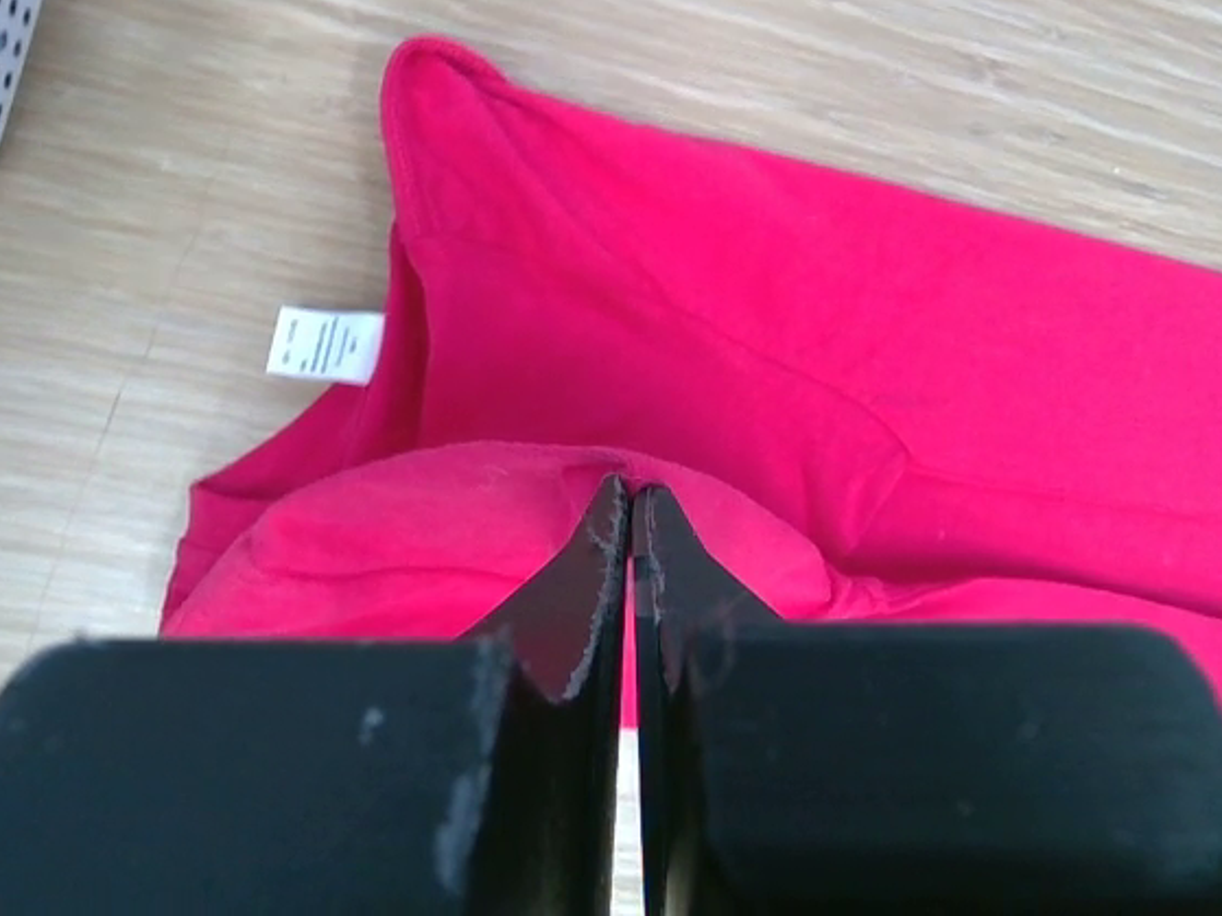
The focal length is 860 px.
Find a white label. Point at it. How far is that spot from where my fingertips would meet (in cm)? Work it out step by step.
Where the fingertips would meet: at (636, 501), depth ≈ 14.9 cm
White label: at (320, 346), depth ≈ 30.4 cm
Forward = object depth − fingertip depth = 30.4 − 14.9 = 15.5 cm
Right of the fingertips ≈ -11.6 cm
Down from the fingertips ≈ -3.6 cm
Straight-line distance = √(forward² + right² + down²) = √(15.5² + (-11.6)² + (-3.6)²) = 19.7 cm
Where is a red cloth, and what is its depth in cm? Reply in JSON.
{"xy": [919, 407], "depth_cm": 35.5}
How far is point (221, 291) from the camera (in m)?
0.313
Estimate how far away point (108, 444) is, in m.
0.307
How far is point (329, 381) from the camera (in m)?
0.319
